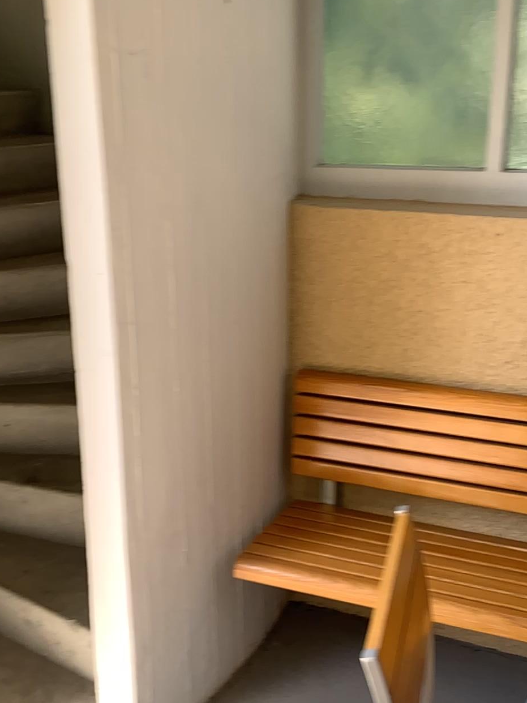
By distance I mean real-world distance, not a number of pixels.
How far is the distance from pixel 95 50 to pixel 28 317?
1.60 m

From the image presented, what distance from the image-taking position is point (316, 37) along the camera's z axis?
2.43 m

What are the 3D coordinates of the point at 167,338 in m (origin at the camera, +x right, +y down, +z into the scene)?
(-0.21, -0.03, 2.03)

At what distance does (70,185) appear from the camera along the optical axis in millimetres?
1891

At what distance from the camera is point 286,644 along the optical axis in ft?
8.51

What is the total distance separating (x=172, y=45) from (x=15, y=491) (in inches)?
60.2

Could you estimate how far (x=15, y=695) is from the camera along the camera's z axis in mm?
2407

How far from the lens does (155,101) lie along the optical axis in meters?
1.87

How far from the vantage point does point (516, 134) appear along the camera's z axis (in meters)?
2.36

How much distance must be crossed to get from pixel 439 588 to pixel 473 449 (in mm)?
420

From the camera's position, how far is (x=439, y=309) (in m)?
2.39

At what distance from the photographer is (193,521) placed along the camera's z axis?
2236mm

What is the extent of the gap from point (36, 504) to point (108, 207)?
4.20ft

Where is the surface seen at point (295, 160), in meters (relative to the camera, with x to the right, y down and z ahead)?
(0.09, -0.52, 2.47)

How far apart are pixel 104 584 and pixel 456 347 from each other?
1.09 m

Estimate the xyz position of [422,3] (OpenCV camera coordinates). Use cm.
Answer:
(41, -90, 235)

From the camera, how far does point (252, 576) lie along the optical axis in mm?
2288

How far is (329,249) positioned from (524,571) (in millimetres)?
971
